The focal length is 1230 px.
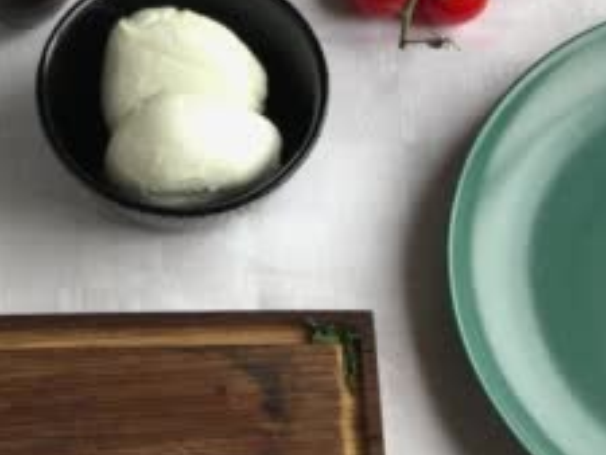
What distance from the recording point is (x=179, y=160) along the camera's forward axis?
66cm

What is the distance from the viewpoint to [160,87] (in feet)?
2.27

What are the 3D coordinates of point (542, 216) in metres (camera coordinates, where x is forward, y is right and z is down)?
(0.74, 0.14, -0.01)

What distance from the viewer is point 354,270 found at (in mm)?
735

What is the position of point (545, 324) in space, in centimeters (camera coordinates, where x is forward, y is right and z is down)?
(71, 14, 6)

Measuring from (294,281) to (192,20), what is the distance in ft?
0.53

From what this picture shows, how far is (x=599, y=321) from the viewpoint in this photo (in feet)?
2.36

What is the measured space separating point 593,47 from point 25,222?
14.2 inches

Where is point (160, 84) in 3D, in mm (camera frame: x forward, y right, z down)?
(692, -80, -80)

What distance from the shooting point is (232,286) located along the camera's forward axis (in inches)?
28.5

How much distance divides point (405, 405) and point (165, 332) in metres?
0.14

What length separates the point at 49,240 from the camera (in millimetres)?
724

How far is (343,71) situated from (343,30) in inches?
1.2

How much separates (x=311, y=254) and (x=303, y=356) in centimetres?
8

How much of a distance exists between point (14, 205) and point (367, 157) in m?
0.22

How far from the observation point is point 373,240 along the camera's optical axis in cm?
74

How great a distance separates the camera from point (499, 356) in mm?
693

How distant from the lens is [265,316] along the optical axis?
0.68m
